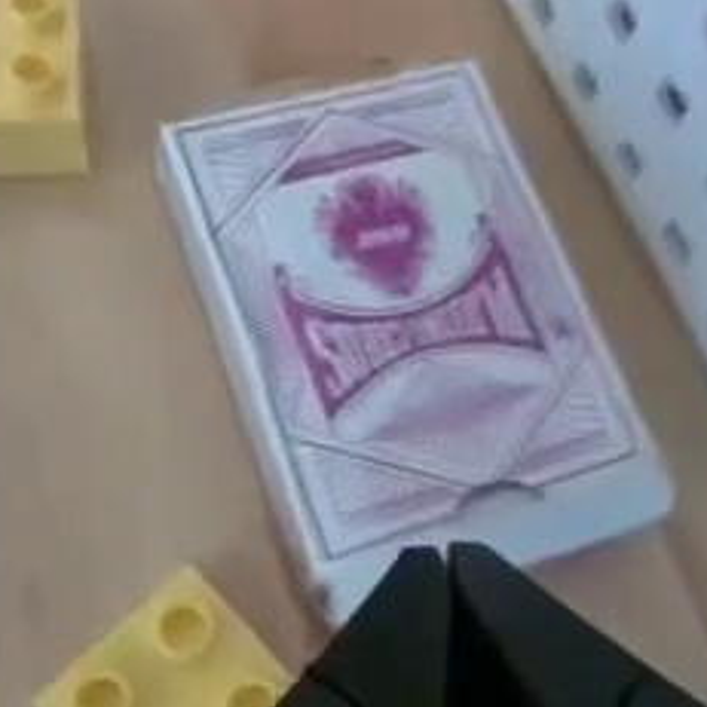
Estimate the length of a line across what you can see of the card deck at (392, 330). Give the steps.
Real size ≈ 6.6 cm
Endpoints: (235, 387), (569, 267)
Apparent size = sqrt((569 - 235)^2 + (387 - 267)^2) = 355 px
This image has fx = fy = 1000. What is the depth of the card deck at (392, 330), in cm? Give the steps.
Depth = focal length * real size / apparent size = 1000 * 6.6 / 355 = 18.6 cm
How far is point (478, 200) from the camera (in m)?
0.19
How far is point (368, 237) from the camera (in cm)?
18.3
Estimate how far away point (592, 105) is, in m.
0.21
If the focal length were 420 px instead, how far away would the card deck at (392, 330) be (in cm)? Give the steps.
Depth = focal length * real size / apparent size = 420 * 6.6 / 355 = 7.8 cm
